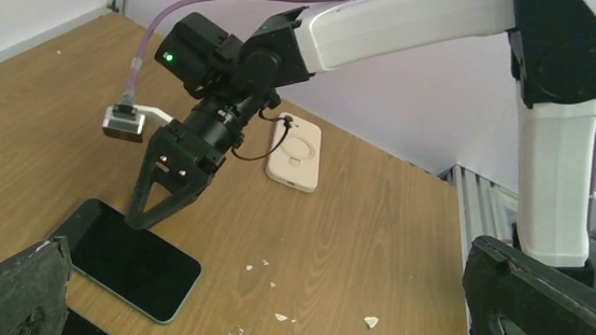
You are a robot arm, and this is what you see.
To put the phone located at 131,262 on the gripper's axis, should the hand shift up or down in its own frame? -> Down
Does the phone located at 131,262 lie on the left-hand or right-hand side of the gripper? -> Left
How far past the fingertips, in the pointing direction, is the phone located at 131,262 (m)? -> Approx. 0.244 m
